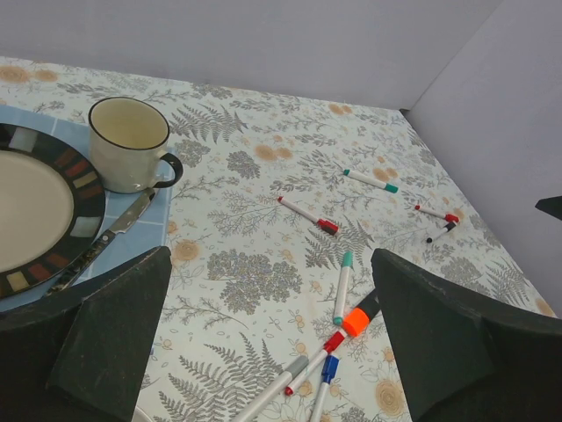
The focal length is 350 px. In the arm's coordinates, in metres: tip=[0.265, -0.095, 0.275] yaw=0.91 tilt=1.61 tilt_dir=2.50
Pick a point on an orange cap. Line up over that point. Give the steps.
Orange cap: at (356, 321)
Going straight down, the gripper lands at: (163, 398)
Offset right in the image ≈ 0.221 m
Offset up in the image ≈ 0.111 m
Image right, in the arm's axes = (cos(yaw), sin(yaw)) = (cos(0.91), sin(0.91)) = (0.614, 0.790)
Image up, in the arm's axes = (-sin(yaw), cos(yaw)) = (-0.790, 0.614)
Move = offset right · image right + offset up · image up = 0.221 · (0.614, 0.790) + 0.111 · (-0.790, 0.614) = (0.048, 0.243) m
Goal = tip + move = (0.265, -0.095) + (0.048, 0.243) = (0.313, 0.148) m
Distance to move = √(0.048² + 0.243²) = 0.248 m
Lined up to begin with (within 0.02 m)? 0.248 ≥ 0.02, so no
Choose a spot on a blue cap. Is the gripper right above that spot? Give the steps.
Blue cap: at (330, 364)
Going straight down, the gripper lands at: (163, 398)
Offset right in the image ≈ 0.180 m
Offset up in the image ≈ 0.052 m
Image right, in the arm's axes = (cos(yaw), sin(yaw)) = (cos(0.91), sin(0.91)) = (0.614, 0.790)
Image up, in the arm's axes = (-sin(yaw), cos(yaw)) = (-0.790, 0.614)
Move = offset right · image right + offset up · image up = 0.180 · (0.614, 0.790) + 0.052 · (-0.790, 0.614) = (0.069, 0.174) m
Goal = tip + move = (0.265, -0.095) + (0.069, 0.174) = (0.334, 0.079) m
Distance to move = √(0.069² + 0.174²) = 0.187 m
Lined up (within 0.02 m)? 0.187 ≥ 0.02, so no
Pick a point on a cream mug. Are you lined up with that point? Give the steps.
Cream mug: at (129, 131)
Going straight down, the gripper lands at: (163, 398)
Offset right in the image ≈ -0.116 m
Offset up in the image ≈ 0.272 m
Image right, in the arm's axes = (cos(yaw), sin(yaw)) = (cos(0.91), sin(0.91)) = (0.614, 0.790)
Image up, in the arm's axes = (-sin(yaw), cos(yaw)) = (-0.790, 0.614)
Move = offset right · image right + offset up · image up = -0.116 · (0.614, 0.790) + 0.272 · (-0.790, 0.614) = (-0.286, 0.075) m
Goal = tip + move = (0.265, -0.095) + (-0.286, 0.075) = (-0.021, -0.020) m
Distance to move = √((-0.286)² + 0.075²) = 0.296 m
Lined up (within 0.02 m)? 0.296 ≥ 0.02, so no
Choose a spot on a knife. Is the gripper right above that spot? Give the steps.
Knife: at (127, 219)
Going straight down, the gripper lands at: (163, 398)
Offset right in the image ≈ -0.086 m
Offset up in the image ≈ 0.185 m
Image right, in the arm's axes = (cos(yaw), sin(yaw)) = (cos(0.91), sin(0.91)) = (0.614, 0.790)
Image up, in the arm's axes = (-sin(yaw), cos(yaw)) = (-0.790, 0.614)
Move = offset right · image right + offset up · image up = -0.086 · (0.614, 0.790) + 0.185 · (-0.790, 0.614) = (-0.199, 0.046) m
Goal = tip + move = (0.265, -0.095) + (-0.199, 0.046) = (0.066, -0.049) m
Distance to move = √((-0.199)² + 0.046²) = 0.204 m
Lined up (within 0.02 m)? 0.204 ≥ 0.02, so no
